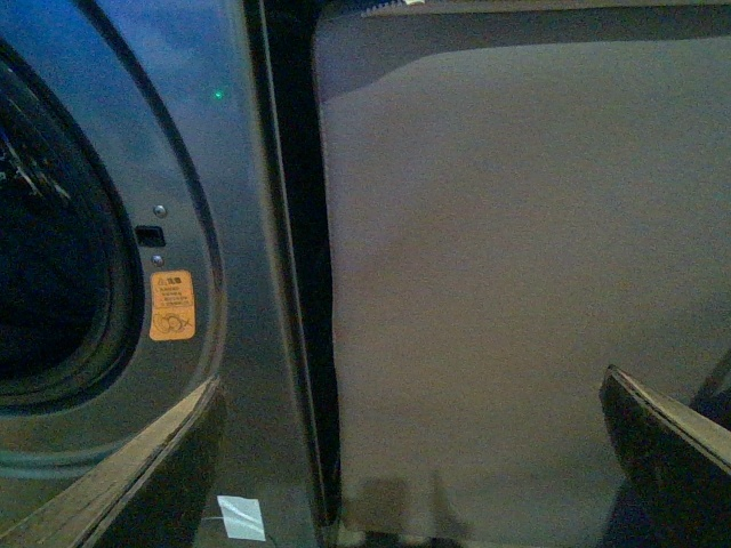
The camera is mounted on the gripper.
Measured from the camera, the grey panel @ column 514, row 274 is 30.1 cm away.
Measured from the camera, pixel column 472, row 77 is 24.4 cm away.
Measured from the camera, pixel column 103, row 160 is 27.7 cm away.
